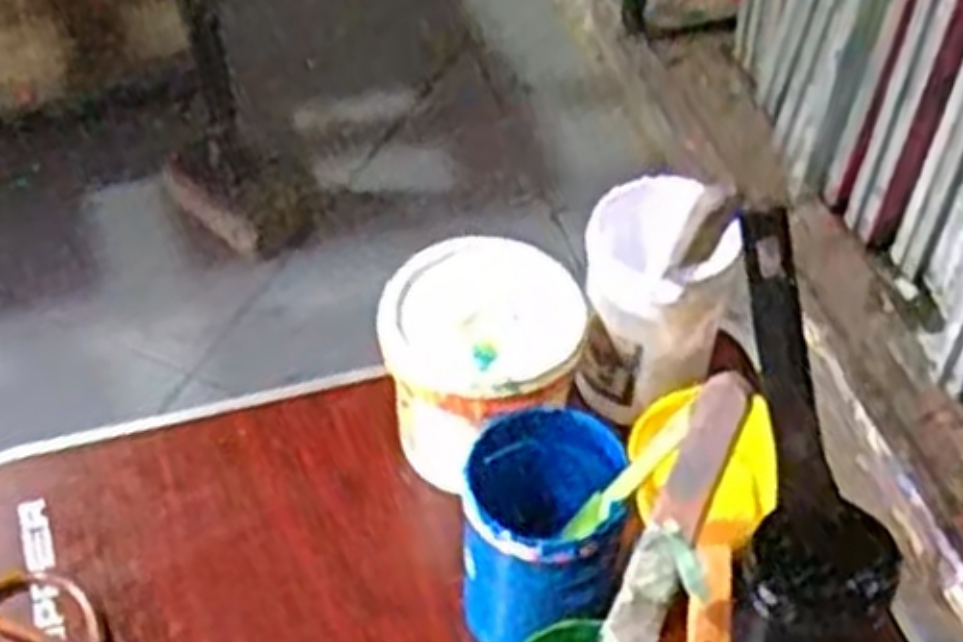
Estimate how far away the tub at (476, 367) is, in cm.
95.4
